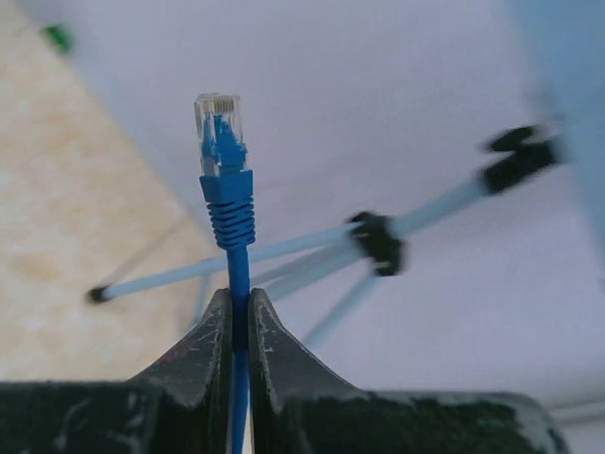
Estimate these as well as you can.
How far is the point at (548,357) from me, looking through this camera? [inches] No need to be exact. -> Its depth is about 25 inches.
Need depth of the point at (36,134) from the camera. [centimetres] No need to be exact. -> I'd estimate 51 centimetres.
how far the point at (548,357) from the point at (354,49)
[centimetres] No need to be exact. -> I'd say 48 centimetres.
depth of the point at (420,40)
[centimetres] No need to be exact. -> Estimated at 51 centimetres.
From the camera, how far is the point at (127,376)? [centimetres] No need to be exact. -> Depth: 46 centimetres.
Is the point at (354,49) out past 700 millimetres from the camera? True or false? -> false
